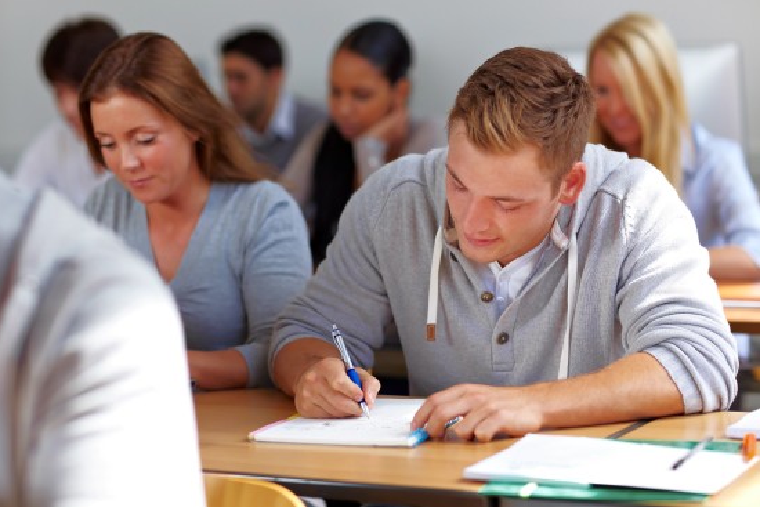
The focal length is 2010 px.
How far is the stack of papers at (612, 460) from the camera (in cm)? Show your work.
Endpoints: (490, 456), (743, 473)
True span ~ 27.0 cm
Apparent span = sqrt((743 - 490)**2 + (473 - 456)**2) = 254 px
Depth = focal length * true span / apparent span = 2010 * 27.0 / 254 = 213.7 cm
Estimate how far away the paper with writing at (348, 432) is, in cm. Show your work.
Endpoints: (249, 433), (426, 436)
True span ~ 20.7 cm
Apparent span = sqrt((426 - 249)**2 + (436 - 433)**2) = 177 px
Depth = focal length * true span / apparent span = 2010 * 20.7 / 177 = 235.1 cm
